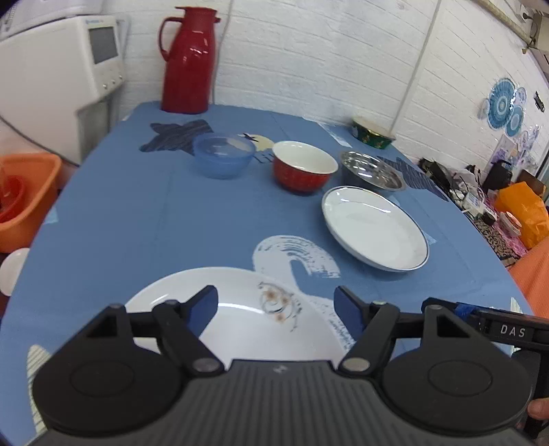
(1) What is the depth value of the white oval plate at column 369, row 225? (Unit: cm) Number only.
Solution: 38.4
(2) Tell me the distance from the viewpoint to the red bowl at column 304, row 174. (Unit: cm) Number only.
Solution: 36.3
(3) Edge to edge, how wide is the blue plastic bowl at column 225, row 164? (Unit: cm) Number only.
Solution: 8.9
(4) Please work out how wide the red bowl at column 304, row 174 is. (Unit: cm) Number only.
Solution: 8.8
(5) Between the blue plastic bowl at column 225, row 164 and the red bowl at column 304, row 174, how far is it? (Unit: cm) Number only.
Solution: 11.5
